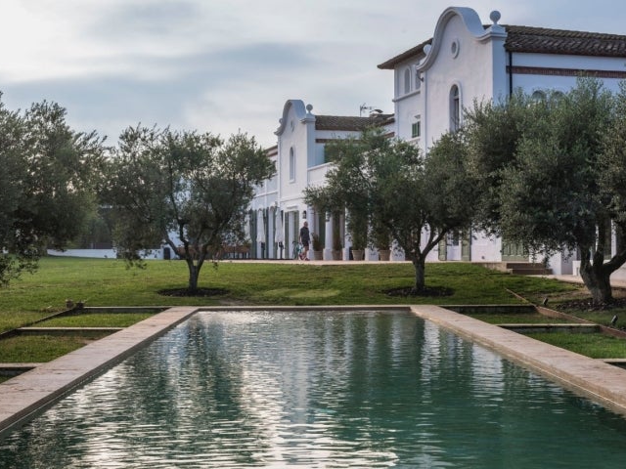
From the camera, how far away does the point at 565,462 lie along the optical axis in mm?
7346

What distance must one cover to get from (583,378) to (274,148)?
50.0 m

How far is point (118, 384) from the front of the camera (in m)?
11.1

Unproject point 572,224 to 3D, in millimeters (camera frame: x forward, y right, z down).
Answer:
(18120, 5004, -198)

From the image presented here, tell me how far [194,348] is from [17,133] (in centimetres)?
482

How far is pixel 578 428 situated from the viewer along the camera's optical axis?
28.3 feet

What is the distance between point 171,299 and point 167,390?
13671mm

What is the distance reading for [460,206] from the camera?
21.7 metres

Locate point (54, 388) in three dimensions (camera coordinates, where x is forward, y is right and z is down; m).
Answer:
(10.10, -2.78, 1.65)

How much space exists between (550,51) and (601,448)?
24668 millimetres

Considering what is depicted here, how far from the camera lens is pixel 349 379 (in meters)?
11.4

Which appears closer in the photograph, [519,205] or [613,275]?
[519,205]

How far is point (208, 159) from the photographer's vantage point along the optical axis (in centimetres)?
2561

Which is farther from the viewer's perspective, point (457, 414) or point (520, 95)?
point (520, 95)

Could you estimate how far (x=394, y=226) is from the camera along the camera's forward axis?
25654mm

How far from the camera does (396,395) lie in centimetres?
1033

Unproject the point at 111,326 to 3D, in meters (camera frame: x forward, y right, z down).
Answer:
(17.58, -3.77, 1.73)

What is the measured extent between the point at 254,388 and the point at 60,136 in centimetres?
1174

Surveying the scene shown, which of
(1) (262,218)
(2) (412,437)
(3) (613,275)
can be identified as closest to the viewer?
(2) (412,437)

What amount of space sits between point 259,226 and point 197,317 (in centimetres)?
3780

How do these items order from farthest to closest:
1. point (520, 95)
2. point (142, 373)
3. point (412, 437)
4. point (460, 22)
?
point (460, 22)
point (520, 95)
point (142, 373)
point (412, 437)

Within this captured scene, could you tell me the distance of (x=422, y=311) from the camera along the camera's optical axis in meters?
20.7

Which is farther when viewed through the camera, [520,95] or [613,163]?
[520,95]
